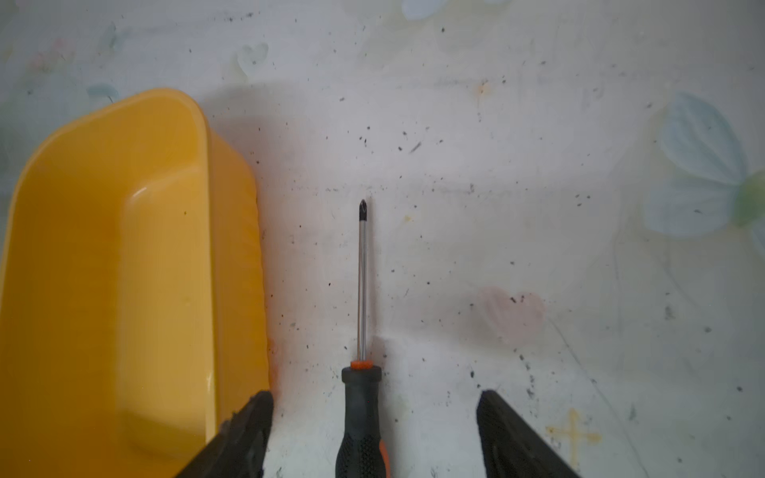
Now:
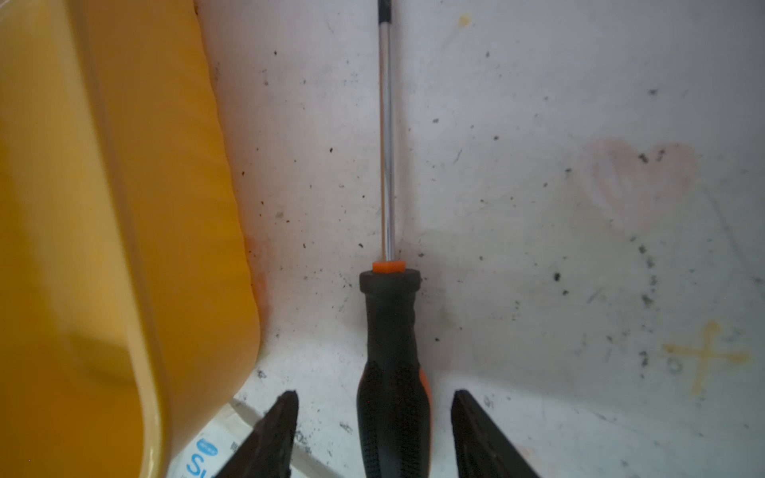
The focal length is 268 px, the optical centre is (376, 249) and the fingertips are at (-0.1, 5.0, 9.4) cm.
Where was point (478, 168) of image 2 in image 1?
[419, 300]
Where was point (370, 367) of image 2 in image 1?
[345, 438]
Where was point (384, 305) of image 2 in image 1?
[356, 391]
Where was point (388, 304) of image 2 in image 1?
[358, 390]
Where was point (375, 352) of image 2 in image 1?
[349, 428]
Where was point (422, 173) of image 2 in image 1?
[385, 302]
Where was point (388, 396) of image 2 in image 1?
[356, 459]
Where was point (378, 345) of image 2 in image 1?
[351, 423]
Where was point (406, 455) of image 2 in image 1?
out of view
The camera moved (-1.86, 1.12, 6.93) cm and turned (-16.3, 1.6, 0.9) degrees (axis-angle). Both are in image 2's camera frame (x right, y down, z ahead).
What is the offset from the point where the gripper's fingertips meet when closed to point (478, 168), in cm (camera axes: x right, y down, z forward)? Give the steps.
Same point in image 1: (419, 300)
Lens distortion: small
Corrected for the turn = (419, 300) rotated by (16.3, -1.6, -0.9) degrees = (411, 222)
Disparity in x = 411 - 478 = -67 px
Pixels from centre = 411 - 376 = 35 px
Depth = (focal length × move right - pixels from centre × move ahead) / disparity = (268 × (-1.86) - 35 × 6.93) / (-67) = (-498.48 - 242.55) / (-67) = -741.03 / (-67) = 11.1 cm
Right of the camera ≈ 4.3 cm
Down from the camera ≈ -3.2 cm
Offset = (right, down, depth) - fingertips = (4.3, -3.2, 11.1) - (-0.1, 5.0, 9.4) = (4.4, -8.2, 1.7) cm
Between the fingers? no
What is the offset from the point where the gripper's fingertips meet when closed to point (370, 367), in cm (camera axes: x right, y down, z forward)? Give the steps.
Same point in image 1: (345, 438)
Lens distortion: small
Corrected for the turn = (345, 438) rotated by (16.3, -1.6, -0.9) degrees = (344, 342)
Disparity in x = 344 - 370 = -26 px
Pixels from centre = 344 - 376 = -32 px
Depth = (focal length × move right - pixels from centre × move ahead) / disparity = (268 × (-1.86) - (-32) × 6.93) / (-26) = (-498.48 - (-221.76)) / (-26) = -276.72 / (-26) = 10.6 cm
Right of the camera ≈ -0.2 cm
Down from the camera ≈ 4.3 cm
Offset = (right, down, depth) - fingertips = (-0.2, 4.3, 10.6) - (-0.1, 5.0, 9.4) = (-0.1, -0.7, 1.2) cm
Between the fingers? maybe
